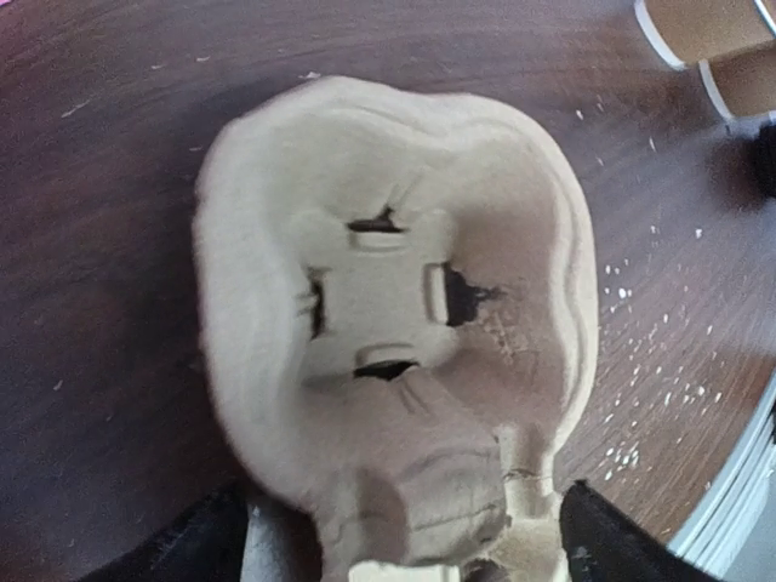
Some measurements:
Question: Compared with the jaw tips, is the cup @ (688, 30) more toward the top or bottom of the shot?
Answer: Top.

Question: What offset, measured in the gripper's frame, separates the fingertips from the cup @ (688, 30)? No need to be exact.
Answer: 19 centimetres right, 18 centimetres up, 19 centimetres forward.

